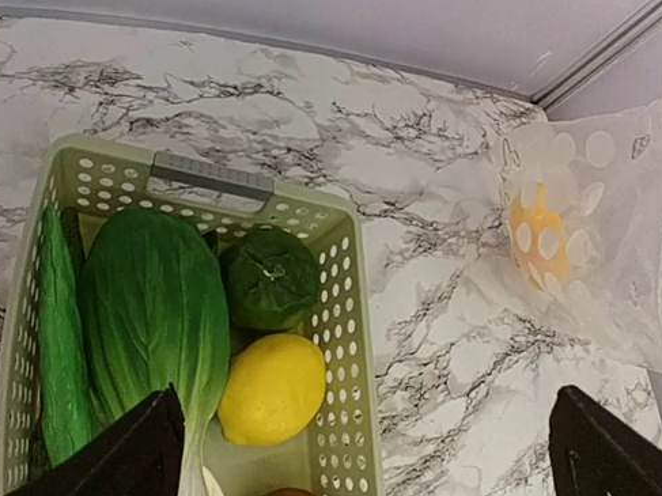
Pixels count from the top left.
Prompt: If the gripper was sweeping rightward in the camera view to line up with the lemon and stopped now, which describes its error, overshot or stopped short?
Response: Overshot.

Prompt: Would it be wrong to say the gripper is to the left of the lemon in the wrist camera image?
Response: Yes.

